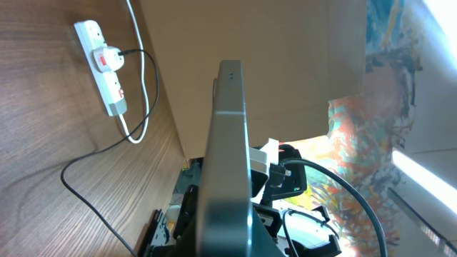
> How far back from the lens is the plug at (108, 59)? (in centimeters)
Roughly 47 centimeters
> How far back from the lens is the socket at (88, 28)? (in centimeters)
Roughly 46 centimeters
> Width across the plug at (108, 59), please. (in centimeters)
Roughly 5 centimeters
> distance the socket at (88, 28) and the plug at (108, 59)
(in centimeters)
Roughly 7 centimeters
